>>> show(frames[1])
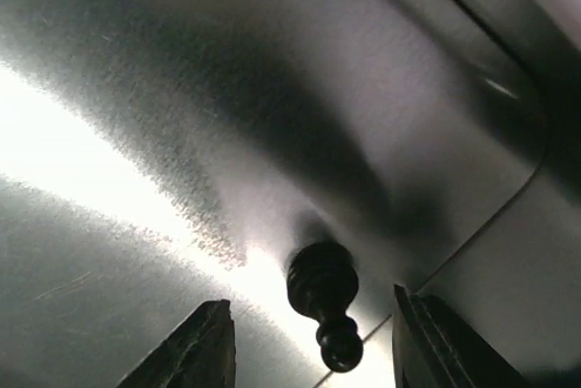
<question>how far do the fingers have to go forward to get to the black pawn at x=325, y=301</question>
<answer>1.0 centimetres ahead.</answer>
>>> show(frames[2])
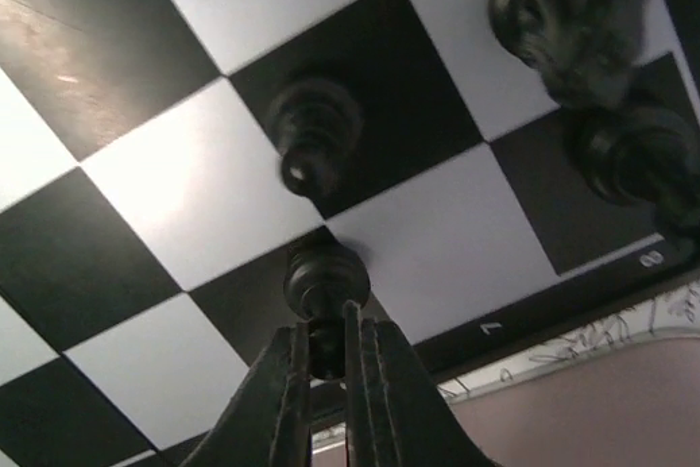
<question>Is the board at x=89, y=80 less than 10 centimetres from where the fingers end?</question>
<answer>Yes.</answer>
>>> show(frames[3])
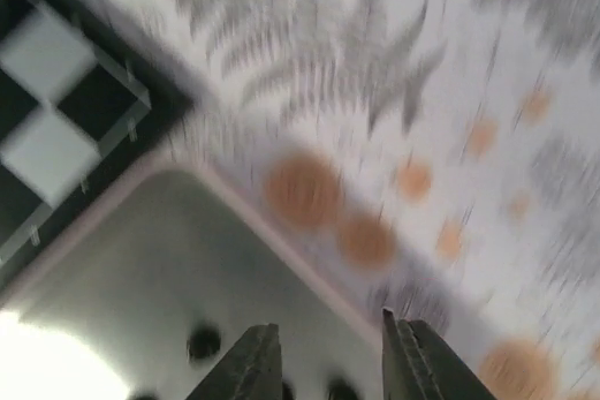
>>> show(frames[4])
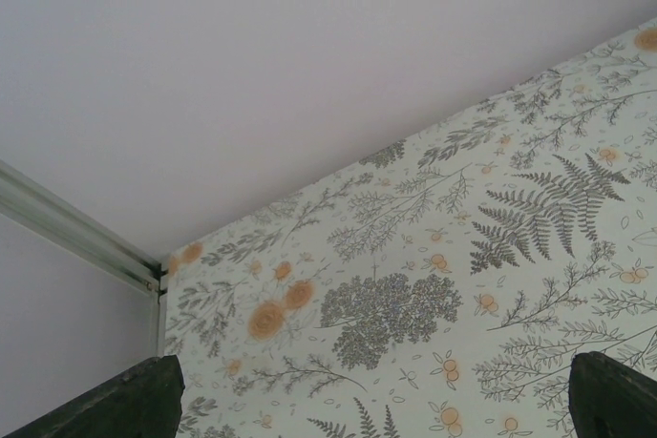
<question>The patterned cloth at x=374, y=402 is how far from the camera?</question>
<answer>32.7 centimetres from the camera.</answer>
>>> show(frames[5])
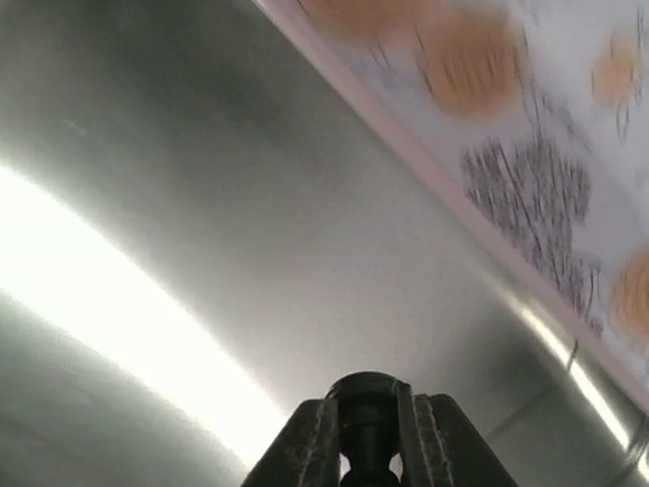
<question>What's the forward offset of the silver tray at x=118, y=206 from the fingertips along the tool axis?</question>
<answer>7.1 centimetres along the approach axis.</answer>
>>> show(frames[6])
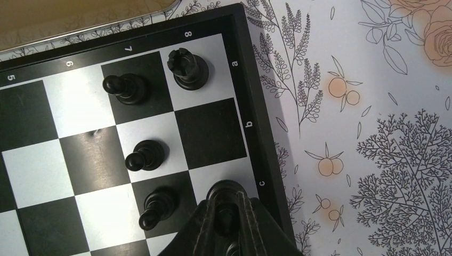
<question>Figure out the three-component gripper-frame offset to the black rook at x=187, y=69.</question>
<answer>1.8 centimetres to the left, 5.4 centimetres up and 2.1 centimetres forward in the hand's frame.</answer>
